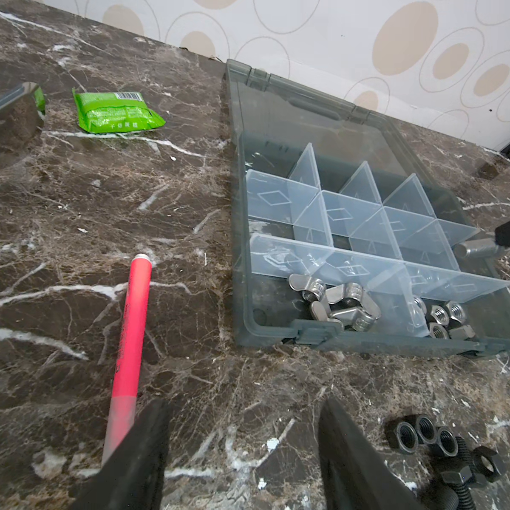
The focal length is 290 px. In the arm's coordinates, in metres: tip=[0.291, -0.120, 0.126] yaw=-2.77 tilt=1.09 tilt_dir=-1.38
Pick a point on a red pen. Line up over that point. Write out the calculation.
Red pen: pixel (134, 319)
Spot straight below the gripper: (180, 441)
Error right in the image ≈ -0.042 m
Error up in the image ≈ 0.068 m
Image right, in the arm's axes = (cos(yaw), sin(yaw)) = (cos(-2.77), sin(-2.77)) = (-0.932, -0.363)
Image up, in the arm's axes = (-sin(yaw), cos(yaw)) = (0.363, -0.932)
Move = error right × image right + error up × image up = -0.042 × (-0.932, -0.363) + 0.068 × (0.363, -0.932) = (0.064, -0.048) m
Goal = tip + move = (0.291, -0.120) + (0.064, -0.048) = (0.355, -0.168) m
Distance to move = √(0.064² + (-0.048)²) = 0.080 m
Already lined up (within 0.02 m)? 0.080 ≥ 0.02, so no
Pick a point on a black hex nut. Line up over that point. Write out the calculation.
Black hex nut: pixel (494, 471)
Spot straight below the gripper: (180, 441)
Error right in the image ≈ 0.255 m
Error up in the image ≈ -0.020 m
Image right, in the arm's axes = (cos(yaw), sin(yaw)) = (cos(-2.77), sin(-2.77)) = (-0.932, -0.363)
Image up, in the arm's axes = (-sin(yaw), cos(yaw)) = (0.363, -0.932)
Move = error right × image right + error up × image up = 0.255 × (-0.932, -0.363) + (-0.020) × (0.363, -0.932) = (-0.245, -0.074) m
Goal = tip + move = (0.291, -0.120) + (-0.245, -0.074) = (0.046, -0.194) m
Distance to move = √((-0.245)² + (-0.074)²) = 0.256 m
Already lined up (within 0.02 m)? 0.256 ≥ 0.02, so no
